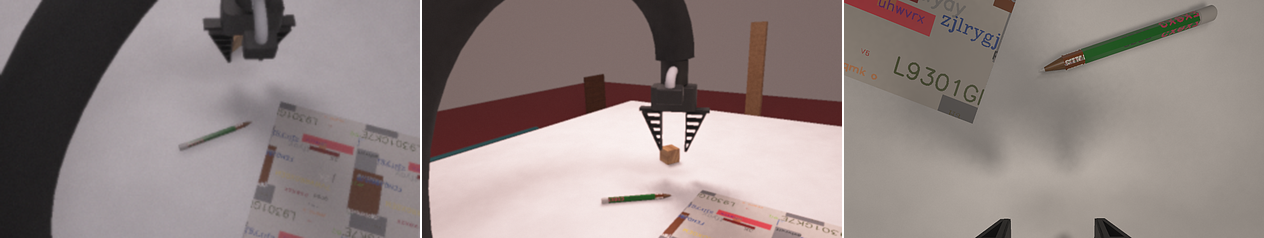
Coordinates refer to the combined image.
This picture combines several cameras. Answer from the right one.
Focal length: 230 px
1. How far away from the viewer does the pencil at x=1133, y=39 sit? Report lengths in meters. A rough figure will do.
0.13
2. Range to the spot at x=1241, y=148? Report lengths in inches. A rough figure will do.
6
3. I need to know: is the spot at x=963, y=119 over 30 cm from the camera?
No
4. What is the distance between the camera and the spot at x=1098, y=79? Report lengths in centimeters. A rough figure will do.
15
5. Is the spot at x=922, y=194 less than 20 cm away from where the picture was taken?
Yes
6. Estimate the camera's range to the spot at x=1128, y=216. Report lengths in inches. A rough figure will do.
6
